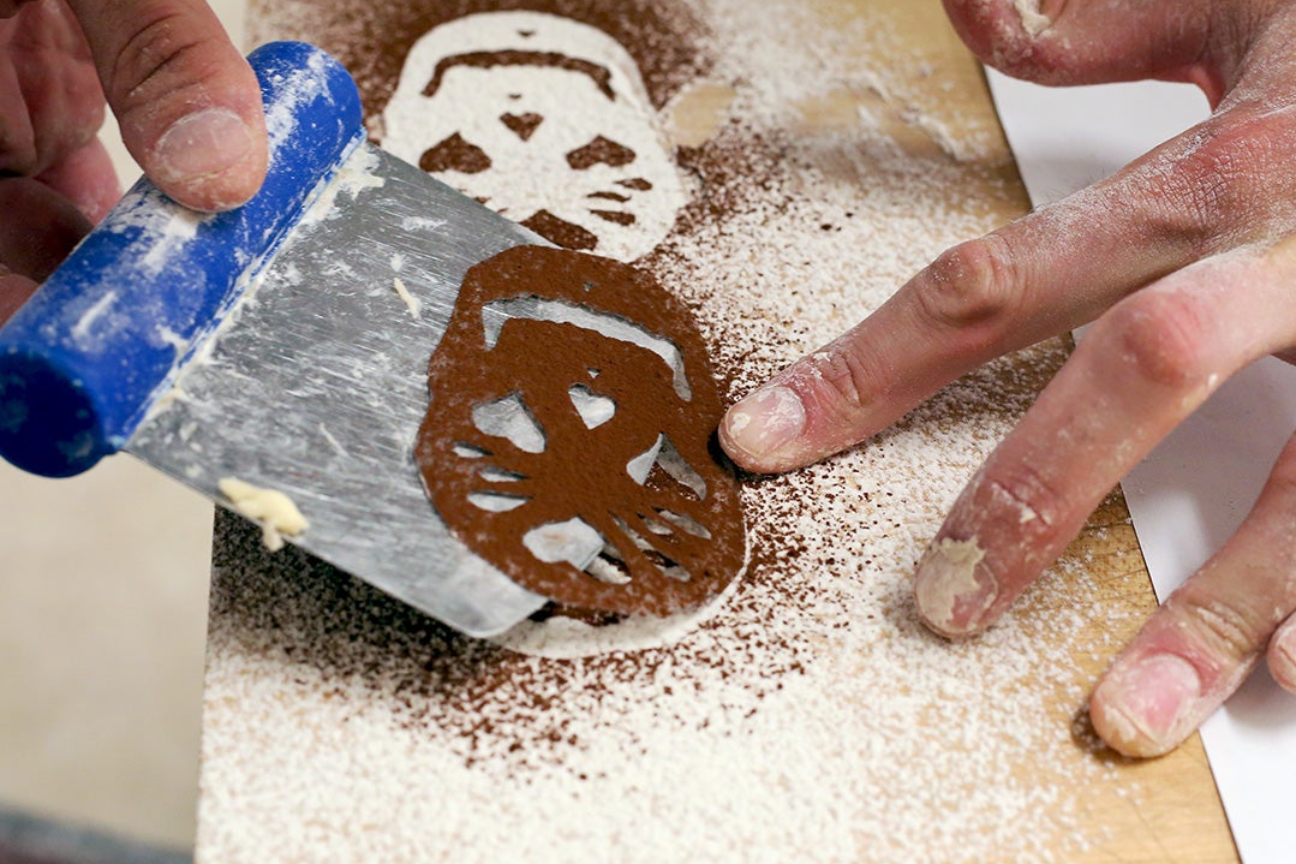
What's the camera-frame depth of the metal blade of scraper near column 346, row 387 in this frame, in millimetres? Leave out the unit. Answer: 333
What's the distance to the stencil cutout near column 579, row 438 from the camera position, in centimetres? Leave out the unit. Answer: 34.1
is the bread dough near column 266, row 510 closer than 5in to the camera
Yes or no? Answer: No
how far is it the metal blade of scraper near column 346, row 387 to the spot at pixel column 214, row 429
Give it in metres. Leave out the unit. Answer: 0.027
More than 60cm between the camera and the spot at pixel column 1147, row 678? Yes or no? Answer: No
